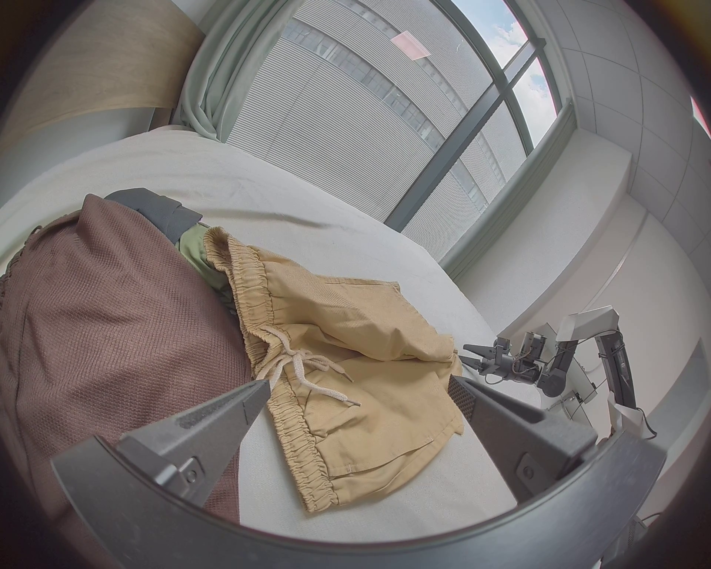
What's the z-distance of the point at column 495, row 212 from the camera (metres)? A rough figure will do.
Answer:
1.50 metres
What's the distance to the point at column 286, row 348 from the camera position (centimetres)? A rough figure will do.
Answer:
17 centimetres
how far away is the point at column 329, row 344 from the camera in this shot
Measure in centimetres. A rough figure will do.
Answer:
23 centimetres
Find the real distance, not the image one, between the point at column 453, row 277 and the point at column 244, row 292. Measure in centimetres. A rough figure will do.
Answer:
212 centimetres
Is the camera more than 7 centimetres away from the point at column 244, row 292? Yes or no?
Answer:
Yes
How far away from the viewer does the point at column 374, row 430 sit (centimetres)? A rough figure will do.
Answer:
19 centimetres
